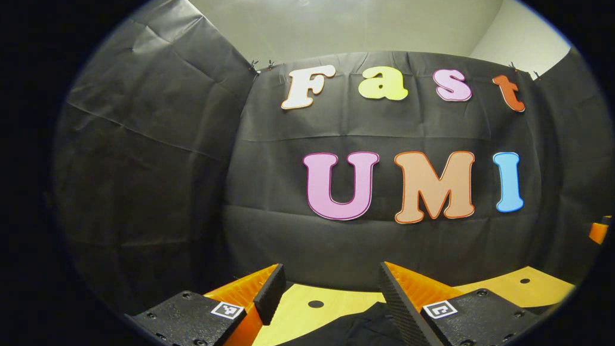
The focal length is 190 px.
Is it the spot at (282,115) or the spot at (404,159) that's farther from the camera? The spot at (282,115)
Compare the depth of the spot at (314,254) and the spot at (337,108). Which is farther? The spot at (337,108)
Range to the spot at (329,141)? 31.7 in
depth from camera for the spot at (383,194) 26.3 in
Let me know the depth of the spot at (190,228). 24.3 in
